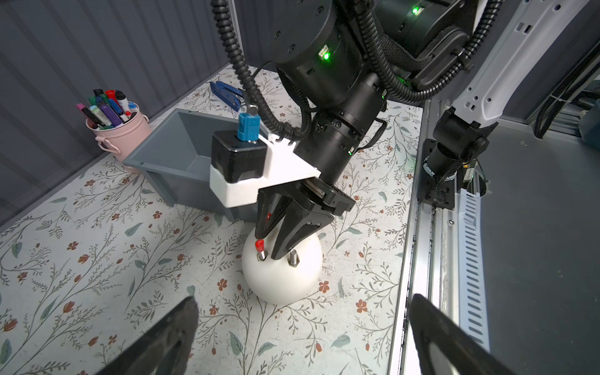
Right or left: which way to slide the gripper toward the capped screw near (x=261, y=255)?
left
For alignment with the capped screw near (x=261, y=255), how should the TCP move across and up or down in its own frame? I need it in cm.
4.7 cm left, 9.8 cm down
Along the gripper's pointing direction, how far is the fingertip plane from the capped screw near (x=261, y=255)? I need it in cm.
13.2 cm
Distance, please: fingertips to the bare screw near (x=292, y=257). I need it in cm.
16.5 cm
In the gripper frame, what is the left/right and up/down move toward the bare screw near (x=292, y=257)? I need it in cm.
0.9 cm left, 10.0 cm down
